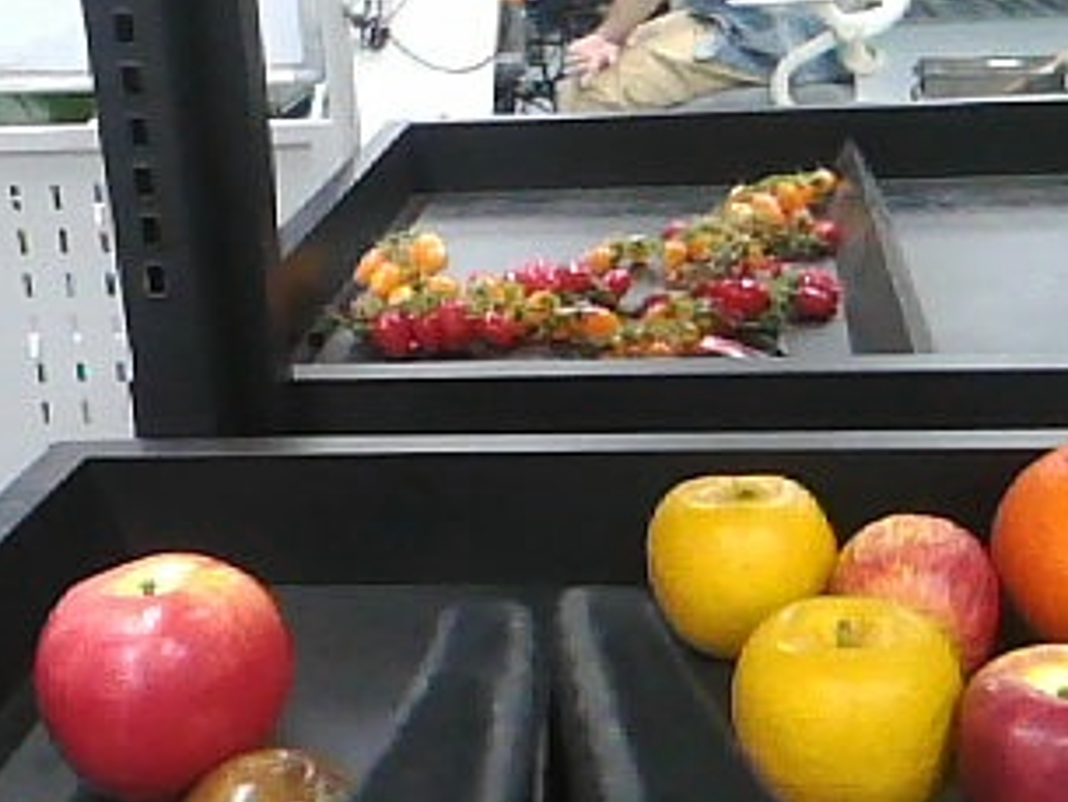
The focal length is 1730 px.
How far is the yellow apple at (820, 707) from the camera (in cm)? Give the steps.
Real size ≈ 7.7 cm
Edge pixels: (734, 692), (951, 732)
Apparent size = √((951 − 734)² + (732 − 692)²) = 221 px
Depth = focal length × real size / apparent size = 1730 × 7.7 / 221 = 60.3 cm
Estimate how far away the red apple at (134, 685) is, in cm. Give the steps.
Real size ≈ 9.0 cm
Edge pixels: (51, 727), (277, 615)
Apparent size = √((277 − 51)² + (727 − 615)²) = 252 px
Depth = focal length × real size / apparent size = 1730 × 9.0 / 252 = 61.8 cm
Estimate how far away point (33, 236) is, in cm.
202.0
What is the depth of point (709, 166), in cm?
158.7
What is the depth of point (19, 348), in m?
2.074
